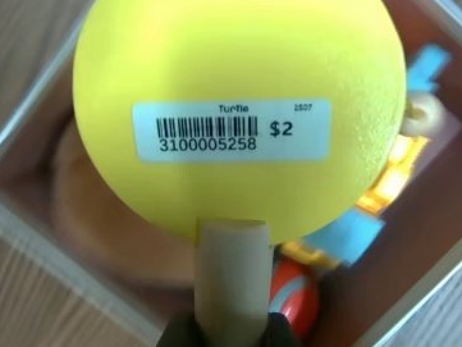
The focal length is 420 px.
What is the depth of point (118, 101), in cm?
7.3
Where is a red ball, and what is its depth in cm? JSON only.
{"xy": [293, 288], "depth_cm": 23.3}
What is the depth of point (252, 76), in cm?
7.0
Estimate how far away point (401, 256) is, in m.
0.23
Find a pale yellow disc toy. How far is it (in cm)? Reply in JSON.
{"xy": [239, 69], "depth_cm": 7.0}
